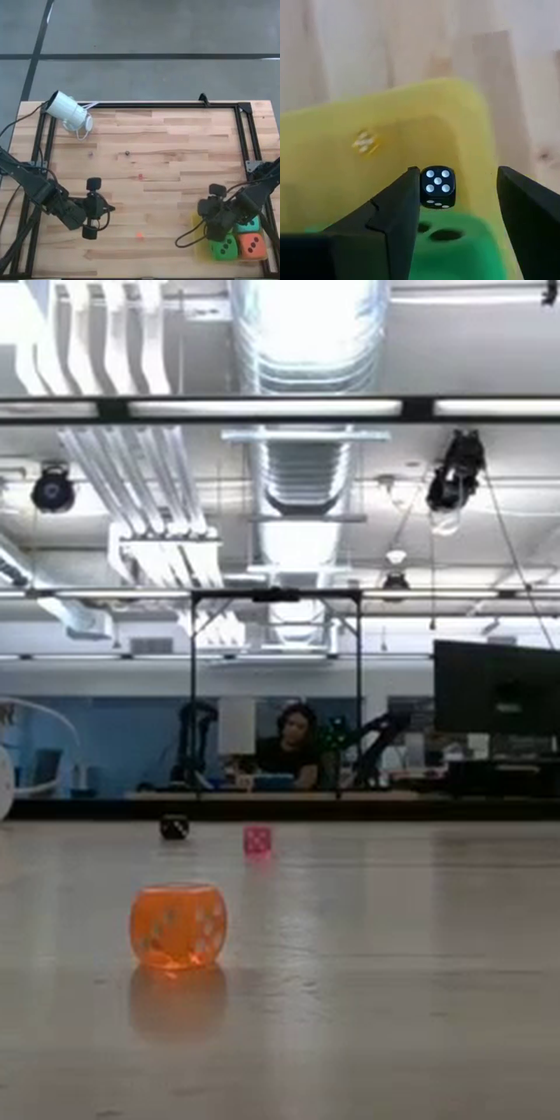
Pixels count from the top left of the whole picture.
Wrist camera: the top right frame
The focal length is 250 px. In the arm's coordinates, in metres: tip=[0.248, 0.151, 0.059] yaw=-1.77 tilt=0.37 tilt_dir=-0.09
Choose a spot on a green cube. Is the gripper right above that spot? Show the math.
Green cube: pixel (442, 233)
Where the gripper would land: (460, 165)
Gap right in the image ≈ -0.012 m
Gap up in the image ≈ -0.042 m
Image right, in the arm's axes = (cos(yaw), sin(yaw)) = (cos(-1.77), sin(-1.77)) = (-0.198, -0.980)
Image up, in the arm's axes = (-sin(yaw), cos(yaw)) = (0.980, -0.198)
Move = gap right × image right + gap up × image up = -0.012 × (-0.198, -0.980) + (-0.042) × (0.980, -0.198) = (-0.039, 0.020) m
New position = tip + move = (0.248, 0.151) + (-0.039, 0.020) = (0.209, 0.171) m
Length of the move = √((-0.039)² + 0.020²) = 0.044 m
Lined up (within 0.02 m)? 0.044 ≥ 0.02, so no
